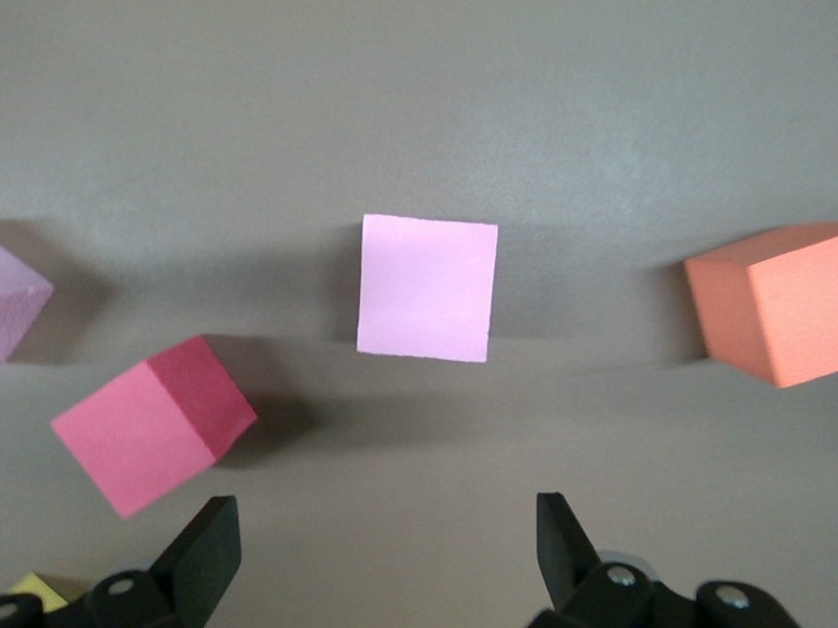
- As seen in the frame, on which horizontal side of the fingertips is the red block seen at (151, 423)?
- left
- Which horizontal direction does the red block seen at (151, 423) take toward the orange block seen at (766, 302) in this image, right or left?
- right
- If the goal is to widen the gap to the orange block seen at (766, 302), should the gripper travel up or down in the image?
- down
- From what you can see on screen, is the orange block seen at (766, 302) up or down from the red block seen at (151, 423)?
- up
